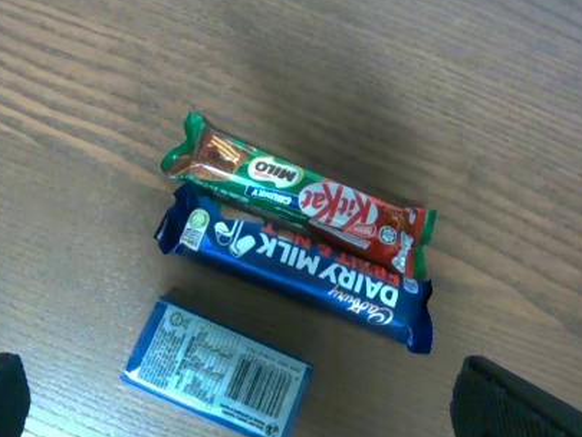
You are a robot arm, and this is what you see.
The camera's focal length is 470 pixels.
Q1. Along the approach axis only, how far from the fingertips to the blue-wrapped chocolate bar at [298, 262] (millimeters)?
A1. About 120 mm.

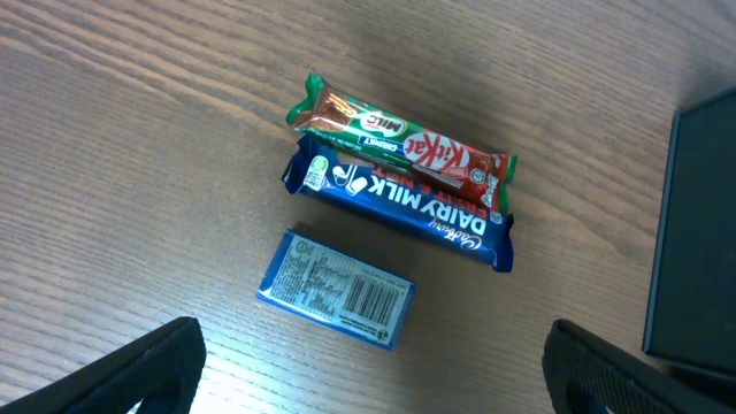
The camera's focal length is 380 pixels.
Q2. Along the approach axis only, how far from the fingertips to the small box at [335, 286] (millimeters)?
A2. About 87 mm.

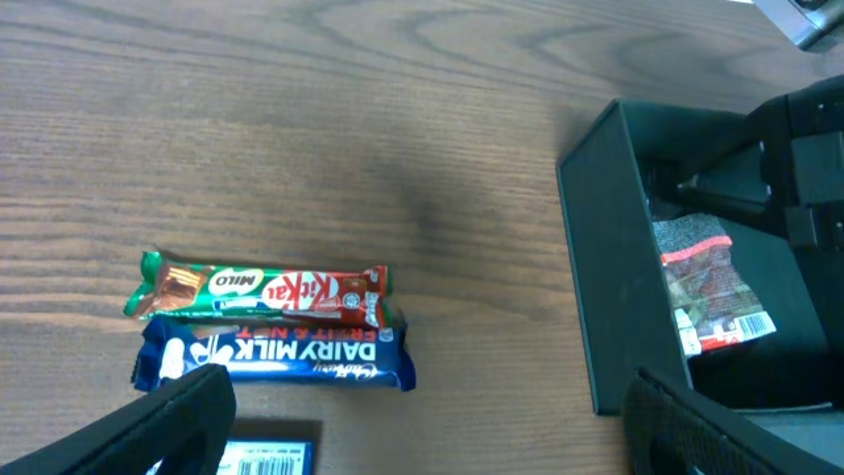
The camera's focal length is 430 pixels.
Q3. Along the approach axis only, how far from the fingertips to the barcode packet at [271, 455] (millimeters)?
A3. About 65 mm.

